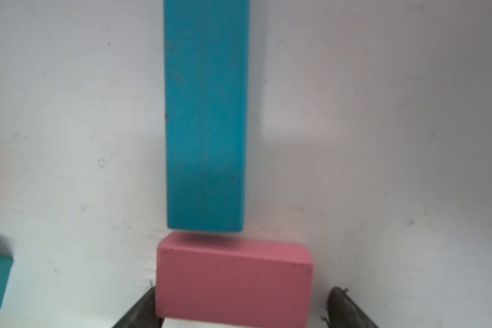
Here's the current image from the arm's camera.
- the depth at the red block near (234, 281)? Reply in plain English.
- The z-distance from the camera to the red block near (234, 281) is 3.0 in.
- Up or down relative to the camera picture to get the arm pointing at the red block near (234, 281)? Reply in plain English.
- In image space, the end effector points at the red block near (234, 281) after moving up.
